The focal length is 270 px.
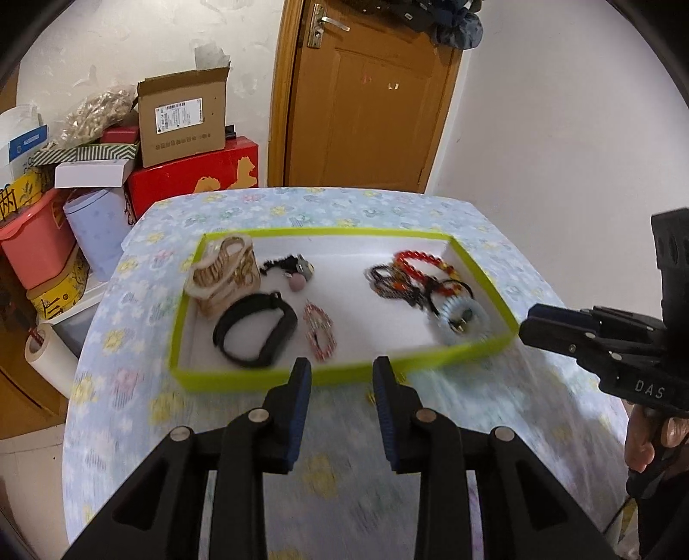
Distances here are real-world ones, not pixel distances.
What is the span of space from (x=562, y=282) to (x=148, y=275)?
1396mm

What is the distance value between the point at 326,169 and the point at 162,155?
2.064 feet

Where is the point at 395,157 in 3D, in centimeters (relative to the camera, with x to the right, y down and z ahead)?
(25.5, -64.7, 110.0)

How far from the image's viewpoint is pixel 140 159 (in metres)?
0.49

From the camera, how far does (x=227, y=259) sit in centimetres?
20.6

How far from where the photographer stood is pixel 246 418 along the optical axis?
0.07 m

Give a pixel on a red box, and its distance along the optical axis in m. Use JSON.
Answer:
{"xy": [193, 176], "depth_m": 0.595}

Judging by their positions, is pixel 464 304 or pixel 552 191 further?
pixel 552 191

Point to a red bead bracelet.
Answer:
[420,258]

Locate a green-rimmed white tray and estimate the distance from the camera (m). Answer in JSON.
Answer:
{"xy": [258, 381], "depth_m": 0.149}

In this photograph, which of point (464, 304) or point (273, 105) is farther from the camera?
point (273, 105)

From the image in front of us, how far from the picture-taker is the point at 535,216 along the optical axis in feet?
3.04

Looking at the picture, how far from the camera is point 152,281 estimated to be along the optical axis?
0.22m

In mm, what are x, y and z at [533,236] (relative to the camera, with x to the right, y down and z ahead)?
(898, -277, 973)

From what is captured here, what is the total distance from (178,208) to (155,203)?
6.1 centimetres

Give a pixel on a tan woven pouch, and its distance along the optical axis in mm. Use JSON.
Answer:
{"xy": [224, 275], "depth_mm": 190}

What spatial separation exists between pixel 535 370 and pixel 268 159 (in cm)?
97.0

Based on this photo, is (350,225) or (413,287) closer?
(413,287)

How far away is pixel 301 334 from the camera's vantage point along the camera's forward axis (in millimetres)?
204

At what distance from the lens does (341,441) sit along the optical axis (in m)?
0.15

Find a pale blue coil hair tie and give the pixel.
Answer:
[463, 318]

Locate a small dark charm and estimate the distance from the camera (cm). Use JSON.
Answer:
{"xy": [293, 267], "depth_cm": 23.9}

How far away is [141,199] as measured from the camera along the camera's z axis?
52.9 cm
